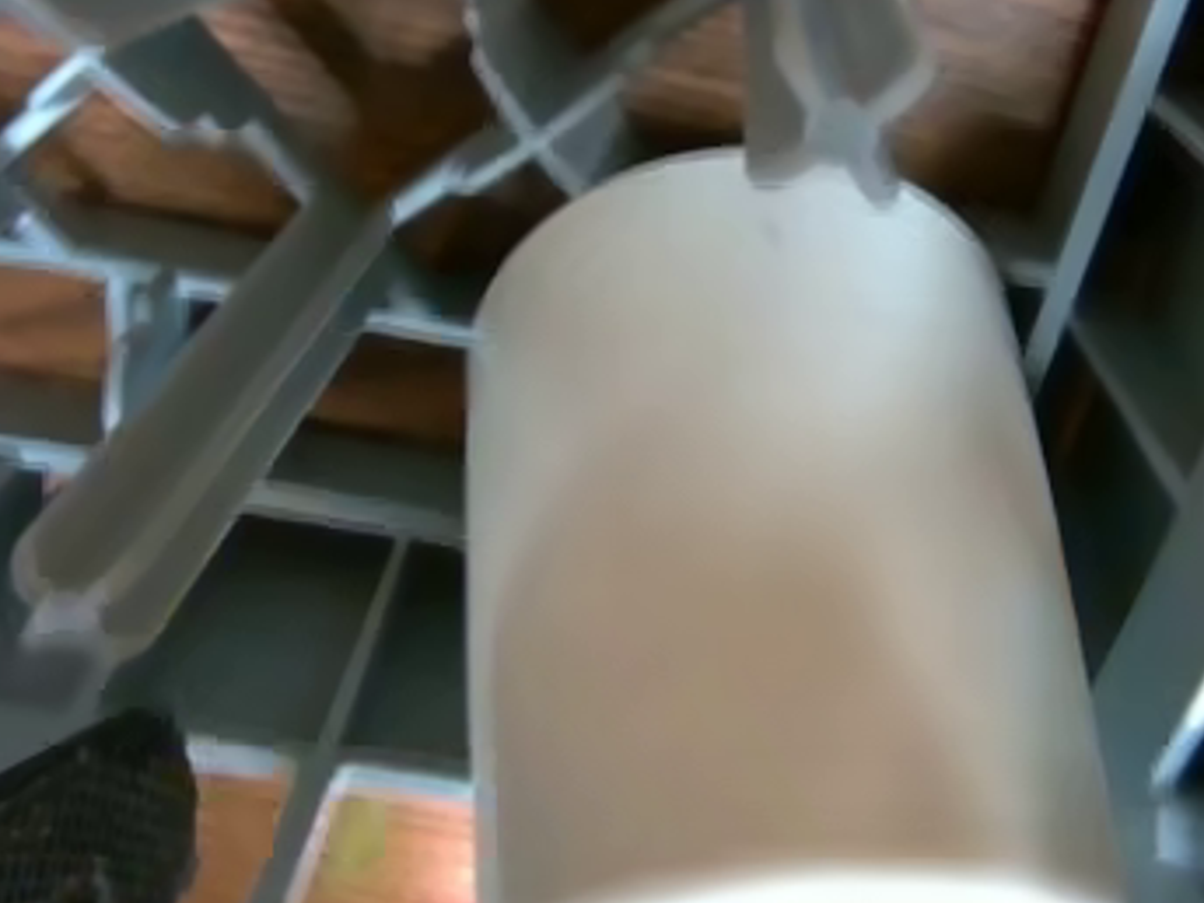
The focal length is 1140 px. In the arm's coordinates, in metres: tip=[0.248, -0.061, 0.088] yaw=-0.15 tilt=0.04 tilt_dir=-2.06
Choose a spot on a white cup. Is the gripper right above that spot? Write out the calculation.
White cup: pixel (775, 544)
Going straight down, the gripper lands at: (713, 774)
Gap right in the picture ≈ 0.005 m
Gap up in the picture ≈ 0.014 m
Picture right, in the arm's axes = (cos(yaw), sin(yaw)) = (cos(-0.15), sin(-0.15)) = (0.989, -0.149)
Picture up, in the arm's axes = (-sin(yaw), cos(yaw)) = (0.149, 0.989)
Move = gap right × picture right + gap up × picture up = 0.005 × (0.989, -0.149) + 0.014 × (0.149, 0.989) = (0.007, 0.013) m
Target = tip + move = (0.248, -0.061) + (0.007, 0.013) = (0.255, -0.048) m
Distance to move = √(0.007² + 0.013²) = 0.015 m
Lined up (within 0.02 m)? 0.015 < 0.02, so yes
